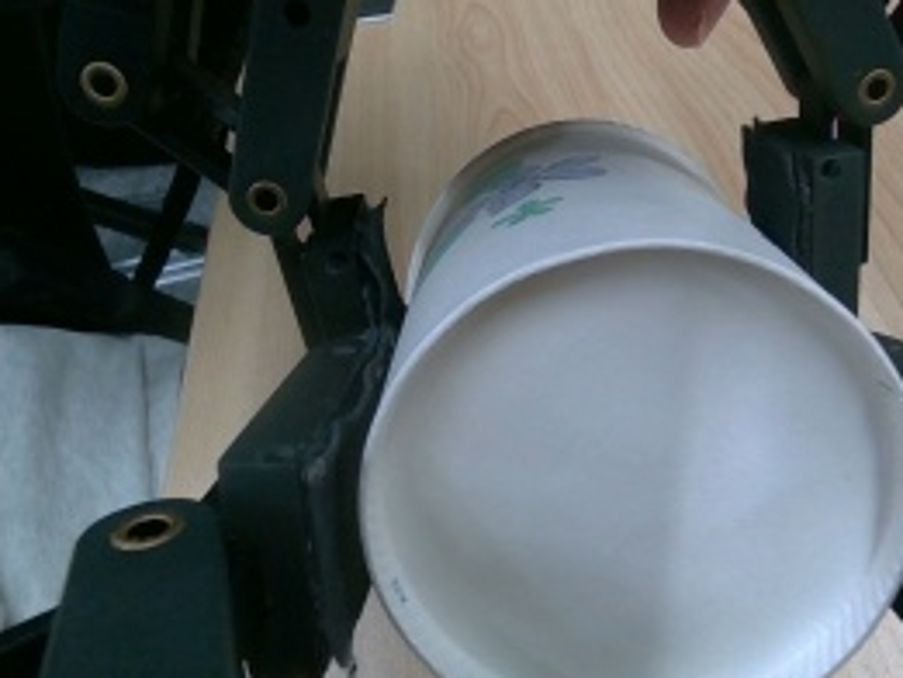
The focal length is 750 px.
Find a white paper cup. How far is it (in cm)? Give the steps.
Pixel: (645, 458)
Opposite edges: (422, 653), (797, 269)
Size in pixels = √((797 − 422)² + (653 − 269)²) = 537 px
True size ≈ 5.1 cm
Depth = focal length × true size ÷ size in pixels = 750 × 5.1 ÷ 537 = 7.1 cm
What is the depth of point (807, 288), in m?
0.066
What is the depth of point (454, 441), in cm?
7.1
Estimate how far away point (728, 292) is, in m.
0.067
